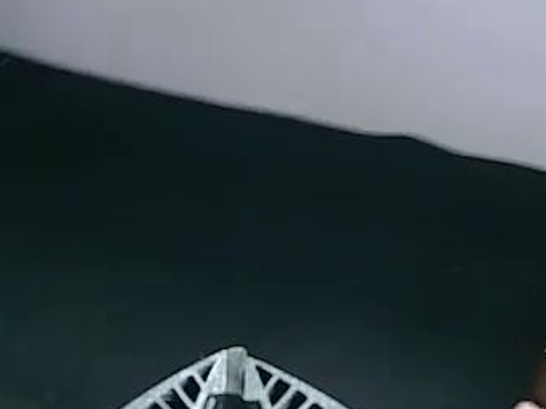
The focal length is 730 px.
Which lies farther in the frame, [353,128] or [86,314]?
[353,128]

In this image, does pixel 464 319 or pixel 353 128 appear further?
pixel 353 128

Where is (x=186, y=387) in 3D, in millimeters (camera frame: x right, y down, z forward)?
(-14, 30, 120)

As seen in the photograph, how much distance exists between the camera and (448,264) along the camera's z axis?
1.449 ft

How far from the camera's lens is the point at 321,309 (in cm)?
40.0

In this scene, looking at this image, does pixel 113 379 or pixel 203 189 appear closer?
pixel 113 379

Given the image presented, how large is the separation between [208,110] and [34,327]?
25.1cm

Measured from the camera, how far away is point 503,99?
0.53 m

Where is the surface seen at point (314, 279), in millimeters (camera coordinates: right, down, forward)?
(24, 43, 420)

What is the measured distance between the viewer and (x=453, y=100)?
545mm

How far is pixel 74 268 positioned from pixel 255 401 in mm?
317

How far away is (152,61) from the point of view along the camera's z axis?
2.031ft

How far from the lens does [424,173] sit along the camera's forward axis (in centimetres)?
52.4

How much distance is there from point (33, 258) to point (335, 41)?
276mm

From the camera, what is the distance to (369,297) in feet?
1.35

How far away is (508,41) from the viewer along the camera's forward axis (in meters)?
0.51

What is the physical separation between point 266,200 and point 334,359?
0.461 feet

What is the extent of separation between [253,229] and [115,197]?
0.302ft

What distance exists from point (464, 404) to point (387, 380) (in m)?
0.04

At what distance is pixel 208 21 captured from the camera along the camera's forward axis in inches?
23.07

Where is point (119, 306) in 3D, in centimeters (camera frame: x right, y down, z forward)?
(-8.2, 5.5, 39.1)
